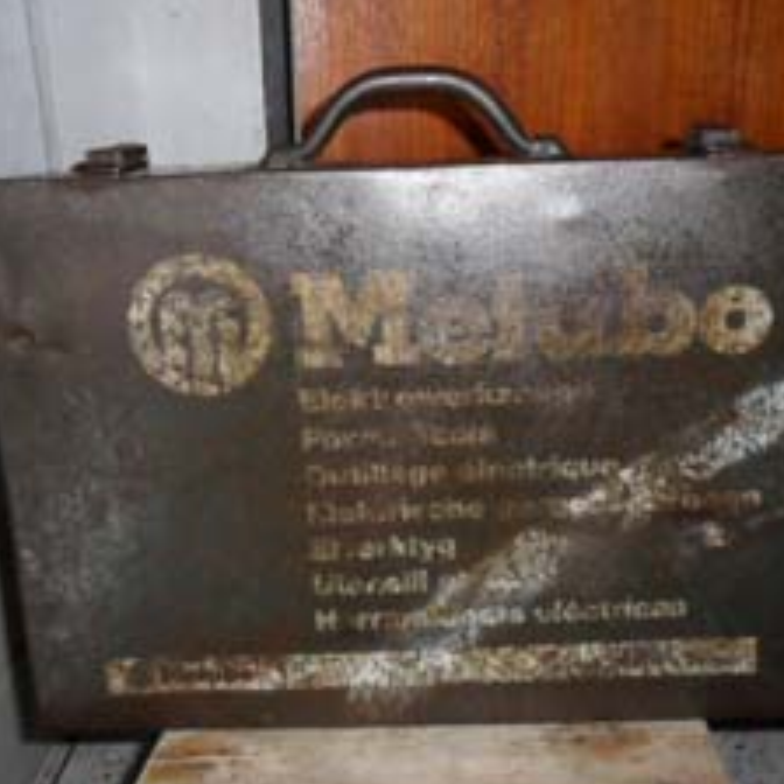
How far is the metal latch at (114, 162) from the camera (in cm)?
46.7
